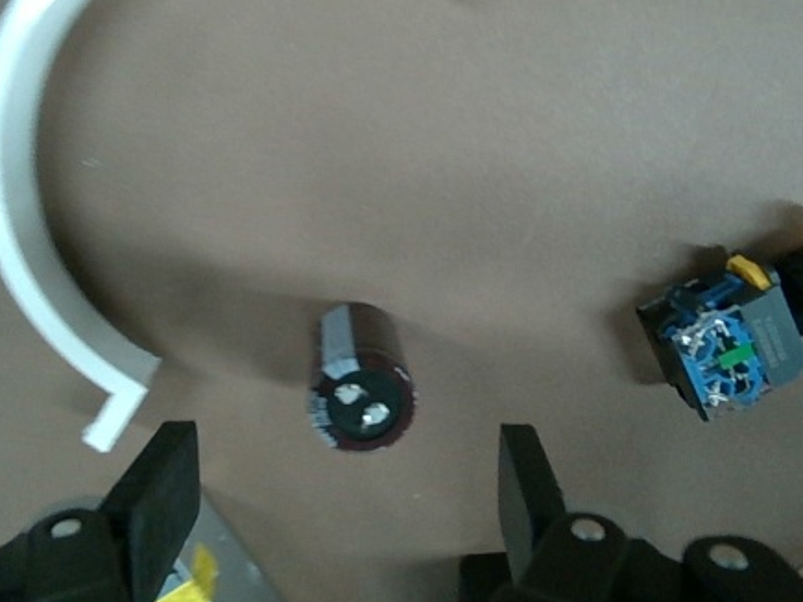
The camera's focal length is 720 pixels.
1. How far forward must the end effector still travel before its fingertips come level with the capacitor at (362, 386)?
about 0.03 meters
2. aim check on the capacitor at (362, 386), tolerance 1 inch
yes
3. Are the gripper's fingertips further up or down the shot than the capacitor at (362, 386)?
down
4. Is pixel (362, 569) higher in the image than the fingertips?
no
